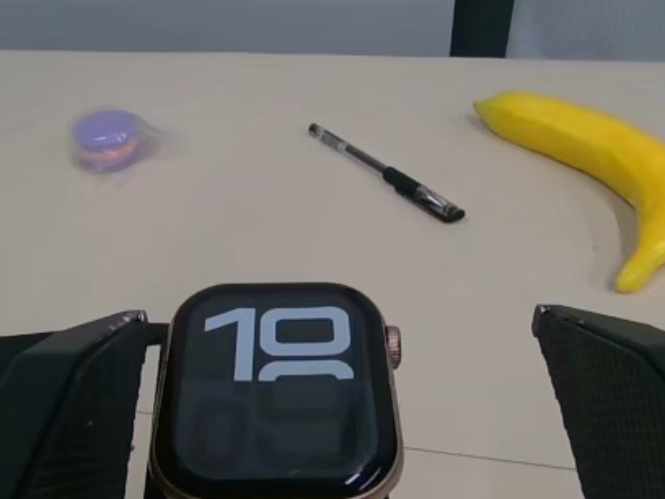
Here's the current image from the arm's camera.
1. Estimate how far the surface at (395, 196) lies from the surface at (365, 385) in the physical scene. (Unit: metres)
0.346
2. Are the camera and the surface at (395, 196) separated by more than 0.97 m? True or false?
False
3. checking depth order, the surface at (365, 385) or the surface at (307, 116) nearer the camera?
surface at (365, 385)
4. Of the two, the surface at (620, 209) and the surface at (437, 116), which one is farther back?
surface at (437, 116)
